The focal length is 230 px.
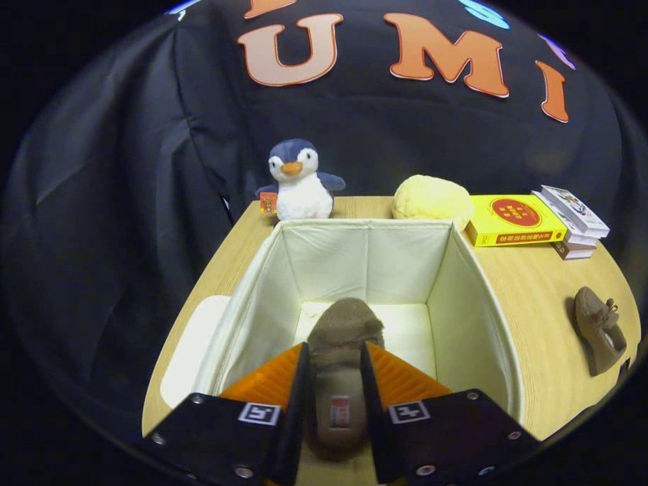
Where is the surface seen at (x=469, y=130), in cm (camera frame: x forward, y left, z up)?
(50.4, -41.3, 38.3)

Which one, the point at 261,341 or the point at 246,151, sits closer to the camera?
the point at 261,341

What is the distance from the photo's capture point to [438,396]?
0.231 ft

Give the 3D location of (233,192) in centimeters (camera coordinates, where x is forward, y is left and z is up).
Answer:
(82.0, 34.4, 21.9)

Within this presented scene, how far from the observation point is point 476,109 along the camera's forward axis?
1.472 feet

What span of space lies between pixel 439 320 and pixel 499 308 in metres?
0.133

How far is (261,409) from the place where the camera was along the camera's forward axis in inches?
2.50

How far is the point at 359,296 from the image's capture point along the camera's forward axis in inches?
12.42

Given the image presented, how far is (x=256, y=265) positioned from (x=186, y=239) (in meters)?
0.656

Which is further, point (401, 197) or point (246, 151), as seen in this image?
point (246, 151)

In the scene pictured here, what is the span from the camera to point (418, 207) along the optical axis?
0.401 meters

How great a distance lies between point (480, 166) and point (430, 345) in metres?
0.633

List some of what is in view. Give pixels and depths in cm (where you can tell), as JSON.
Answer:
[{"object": "yellow fluffy cushion", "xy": [432, 200], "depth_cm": 39.3}, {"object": "plush penguin", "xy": [300, 182], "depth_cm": 44.6}, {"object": "brown suede shoe", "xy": [339, 335]}, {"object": "yellow book", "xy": [514, 219], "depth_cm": 40.3}, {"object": "open cream fabric storage box", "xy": [478, 299], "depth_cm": 15.8}, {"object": "wooden table", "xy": [535, 292]}]

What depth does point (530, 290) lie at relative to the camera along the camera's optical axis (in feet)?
0.994

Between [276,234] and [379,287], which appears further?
[379,287]

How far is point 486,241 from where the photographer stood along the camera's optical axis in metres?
0.411

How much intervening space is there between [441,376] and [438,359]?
0.100 feet

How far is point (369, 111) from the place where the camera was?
21.59 inches
